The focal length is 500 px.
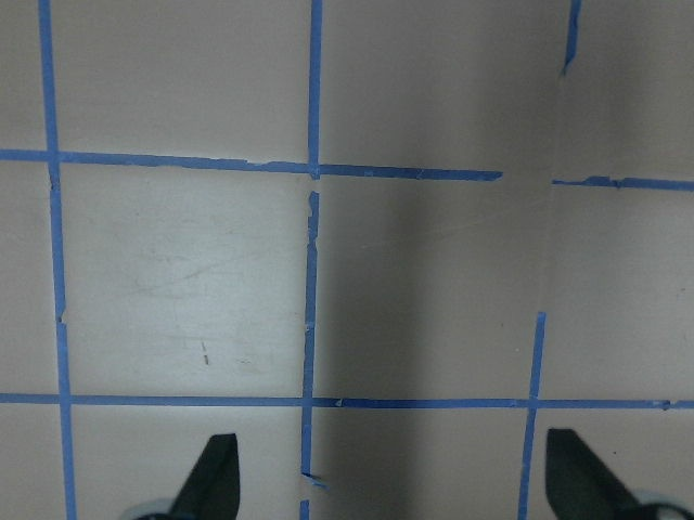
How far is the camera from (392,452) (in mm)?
541

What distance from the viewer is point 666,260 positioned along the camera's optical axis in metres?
0.528

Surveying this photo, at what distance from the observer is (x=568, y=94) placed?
1.612ft

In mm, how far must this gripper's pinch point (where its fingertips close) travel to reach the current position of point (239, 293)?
361

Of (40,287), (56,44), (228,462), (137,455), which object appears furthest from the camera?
(137,455)

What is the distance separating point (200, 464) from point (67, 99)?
1.457ft

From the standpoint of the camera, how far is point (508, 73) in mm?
483

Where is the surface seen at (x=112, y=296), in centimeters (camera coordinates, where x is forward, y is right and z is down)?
(49.0, -23.2, 3.3)

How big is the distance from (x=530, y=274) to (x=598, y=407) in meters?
0.173

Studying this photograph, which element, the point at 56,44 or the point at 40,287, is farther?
the point at 40,287

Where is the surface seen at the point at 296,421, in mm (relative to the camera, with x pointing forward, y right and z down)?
(527, -56, 168)

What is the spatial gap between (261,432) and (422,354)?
18.7 cm

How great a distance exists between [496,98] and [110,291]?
41.9 cm

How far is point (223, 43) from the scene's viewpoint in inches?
18.08

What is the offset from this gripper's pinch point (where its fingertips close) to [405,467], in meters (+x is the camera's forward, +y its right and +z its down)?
(0.385, 0.047, 0.165)

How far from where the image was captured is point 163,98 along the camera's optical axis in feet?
1.519

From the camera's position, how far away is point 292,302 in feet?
1.657

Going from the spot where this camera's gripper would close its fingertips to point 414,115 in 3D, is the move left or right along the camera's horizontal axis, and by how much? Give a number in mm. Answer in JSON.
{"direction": "right", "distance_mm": 50}

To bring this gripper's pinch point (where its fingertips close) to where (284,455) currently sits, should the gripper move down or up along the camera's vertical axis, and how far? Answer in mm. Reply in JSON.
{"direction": "down", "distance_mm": 148}

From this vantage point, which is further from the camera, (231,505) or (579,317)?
(579,317)

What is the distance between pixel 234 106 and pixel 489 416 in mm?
411

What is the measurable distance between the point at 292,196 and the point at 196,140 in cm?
10.3

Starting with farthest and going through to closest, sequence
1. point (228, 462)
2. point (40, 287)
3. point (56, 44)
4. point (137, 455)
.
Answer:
point (137, 455) > point (40, 287) > point (56, 44) > point (228, 462)

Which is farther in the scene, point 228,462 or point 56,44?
point 56,44

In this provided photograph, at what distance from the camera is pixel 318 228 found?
49.4 centimetres

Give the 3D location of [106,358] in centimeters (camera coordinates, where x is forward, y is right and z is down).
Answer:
(50.0, -24.2, 9.6)

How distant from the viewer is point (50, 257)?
0.480 metres
